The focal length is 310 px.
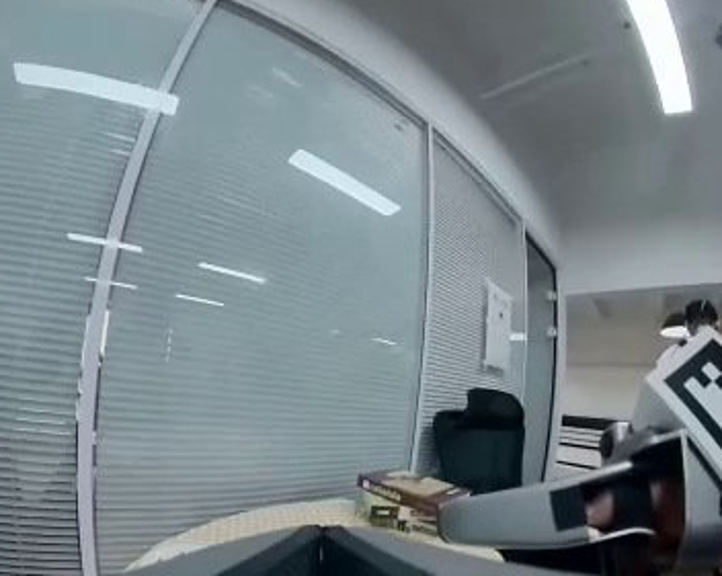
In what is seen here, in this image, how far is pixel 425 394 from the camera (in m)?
1.207

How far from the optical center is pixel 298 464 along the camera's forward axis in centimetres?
78.0

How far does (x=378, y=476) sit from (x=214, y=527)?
415 millimetres

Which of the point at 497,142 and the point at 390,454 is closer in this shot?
the point at 390,454

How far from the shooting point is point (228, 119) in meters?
0.870

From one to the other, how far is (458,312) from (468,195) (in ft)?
2.337

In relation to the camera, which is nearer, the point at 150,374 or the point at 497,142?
the point at 150,374

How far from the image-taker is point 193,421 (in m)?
0.623

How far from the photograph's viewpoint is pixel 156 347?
0.612 m

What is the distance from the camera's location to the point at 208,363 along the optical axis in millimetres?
684

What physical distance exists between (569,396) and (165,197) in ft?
13.868

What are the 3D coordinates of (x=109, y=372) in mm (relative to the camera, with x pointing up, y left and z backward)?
(-155, 549, -528)

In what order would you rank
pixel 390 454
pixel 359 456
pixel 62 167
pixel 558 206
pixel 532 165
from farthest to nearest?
pixel 558 206 → pixel 532 165 → pixel 390 454 → pixel 359 456 → pixel 62 167

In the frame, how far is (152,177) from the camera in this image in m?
0.690

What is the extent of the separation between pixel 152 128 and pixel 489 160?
2.008 m

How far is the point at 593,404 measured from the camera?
9.927 feet

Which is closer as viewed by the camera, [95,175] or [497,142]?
[95,175]

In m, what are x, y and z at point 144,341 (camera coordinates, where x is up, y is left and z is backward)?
(-0.099, 0.491, -0.597)

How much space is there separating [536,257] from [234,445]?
2802 millimetres

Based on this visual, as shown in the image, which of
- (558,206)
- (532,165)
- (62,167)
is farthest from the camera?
(558,206)

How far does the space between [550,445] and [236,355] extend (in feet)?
9.234

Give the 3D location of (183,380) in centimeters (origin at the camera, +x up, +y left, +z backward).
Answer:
(-20.4, 42.1, -63.4)

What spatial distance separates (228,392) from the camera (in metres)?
0.701
